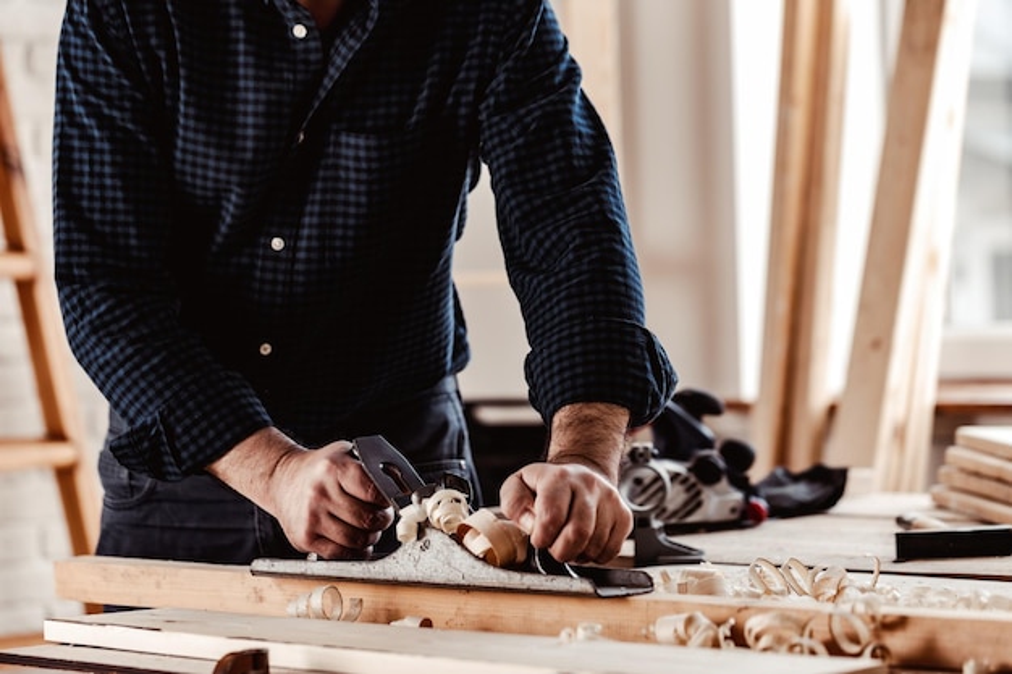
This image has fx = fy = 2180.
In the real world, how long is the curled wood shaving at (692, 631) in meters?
I'd put the curled wood shaving at (692, 631) at 0.06 m.
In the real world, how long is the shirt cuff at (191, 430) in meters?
I'd put the shirt cuff at (191, 430) at 0.13 m.
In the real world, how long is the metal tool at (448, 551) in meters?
I'd put the metal tool at (448, 551) at 0.32 m.
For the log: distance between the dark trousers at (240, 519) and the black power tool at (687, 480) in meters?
Roughly 0.46 m in a straight line.
